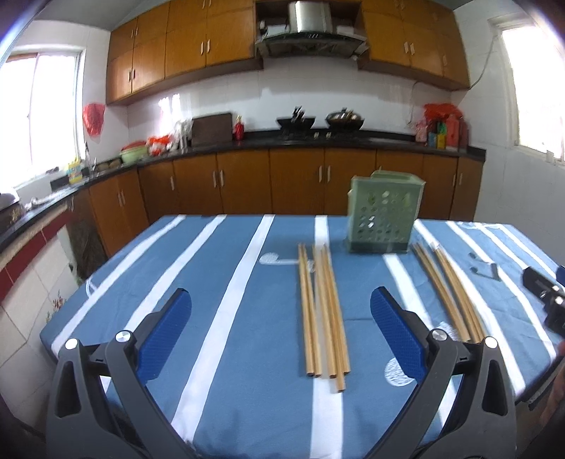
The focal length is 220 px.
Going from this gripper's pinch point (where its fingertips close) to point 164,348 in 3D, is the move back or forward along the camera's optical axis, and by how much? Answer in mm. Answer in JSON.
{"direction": "back", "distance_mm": 56}

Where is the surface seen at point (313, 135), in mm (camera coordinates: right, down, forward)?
(243, -747, 1581)

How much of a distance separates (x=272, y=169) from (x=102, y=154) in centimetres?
182.9

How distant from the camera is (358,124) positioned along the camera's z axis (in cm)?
150.9

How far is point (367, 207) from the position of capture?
35.4 centimetres

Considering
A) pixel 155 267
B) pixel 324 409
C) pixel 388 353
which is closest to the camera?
pixel 324 409

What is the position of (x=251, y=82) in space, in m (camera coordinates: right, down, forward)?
(-0.285, -1.400, 1.694)

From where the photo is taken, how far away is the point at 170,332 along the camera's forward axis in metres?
0.083

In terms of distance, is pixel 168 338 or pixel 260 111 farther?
pixel 260 111

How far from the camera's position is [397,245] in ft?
1.250

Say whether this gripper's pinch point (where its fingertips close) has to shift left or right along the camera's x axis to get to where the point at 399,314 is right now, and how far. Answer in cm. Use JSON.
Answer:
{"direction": "right", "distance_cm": 5.3}

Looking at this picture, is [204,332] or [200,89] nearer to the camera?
[204,332]

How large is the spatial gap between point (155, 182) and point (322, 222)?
1611mm

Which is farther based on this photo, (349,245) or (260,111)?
(260,111)

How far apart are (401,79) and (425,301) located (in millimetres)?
2289

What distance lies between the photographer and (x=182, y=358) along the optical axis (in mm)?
201

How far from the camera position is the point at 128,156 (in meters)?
1.695

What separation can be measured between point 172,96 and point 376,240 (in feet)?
7.841

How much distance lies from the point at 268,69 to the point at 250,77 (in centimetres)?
18.5

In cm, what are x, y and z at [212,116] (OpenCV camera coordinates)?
(-66.5, -109.1, 180.4)

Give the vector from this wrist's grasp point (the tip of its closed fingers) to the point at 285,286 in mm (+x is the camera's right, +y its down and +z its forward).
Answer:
(5, 50, 193)

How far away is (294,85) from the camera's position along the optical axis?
1.689m

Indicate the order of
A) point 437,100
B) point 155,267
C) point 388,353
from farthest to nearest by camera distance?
point 437,100
point 155,267
point 388,353

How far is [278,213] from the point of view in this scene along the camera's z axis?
163.9cm

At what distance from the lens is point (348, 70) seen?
1574 millimetres

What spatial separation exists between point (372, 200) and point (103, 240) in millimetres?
1661

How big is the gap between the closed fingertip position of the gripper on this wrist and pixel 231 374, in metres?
0.142
